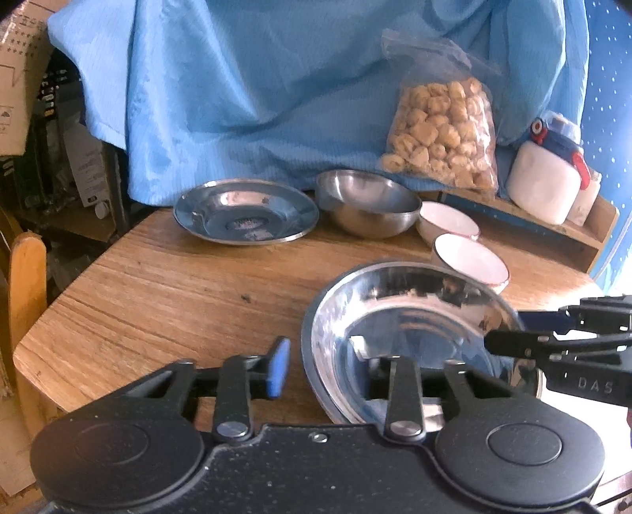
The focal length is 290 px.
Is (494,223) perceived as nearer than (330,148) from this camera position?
No

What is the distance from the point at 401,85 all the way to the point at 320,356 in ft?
1.24

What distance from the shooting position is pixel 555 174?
290 mm

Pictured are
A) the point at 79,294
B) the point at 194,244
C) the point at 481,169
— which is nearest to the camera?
the point at 79,294

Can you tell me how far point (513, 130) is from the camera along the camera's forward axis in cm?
31.8

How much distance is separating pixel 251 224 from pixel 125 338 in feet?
0.62

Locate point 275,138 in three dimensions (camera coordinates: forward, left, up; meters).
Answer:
(0.383, 0.062, 0.189)

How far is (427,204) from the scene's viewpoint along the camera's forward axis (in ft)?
1.21

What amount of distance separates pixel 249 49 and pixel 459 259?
0.36 metres

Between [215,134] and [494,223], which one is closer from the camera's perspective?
[215,134]

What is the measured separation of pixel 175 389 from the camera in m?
0.07

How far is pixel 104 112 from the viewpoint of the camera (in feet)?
0.62

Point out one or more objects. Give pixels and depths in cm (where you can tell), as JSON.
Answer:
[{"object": "wooden table", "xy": [165, 293], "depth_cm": 21.9}, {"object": "deep steel bowl", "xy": [367, 210]}, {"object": "flat steel plate", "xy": [245, 215], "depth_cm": 33.3}]

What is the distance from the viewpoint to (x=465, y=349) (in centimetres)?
18.9

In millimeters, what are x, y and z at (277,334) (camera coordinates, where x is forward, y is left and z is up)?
(208, 30, -44)

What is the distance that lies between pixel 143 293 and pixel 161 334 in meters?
0.05

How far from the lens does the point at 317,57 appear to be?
1.008ft

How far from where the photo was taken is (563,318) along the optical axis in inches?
6.30
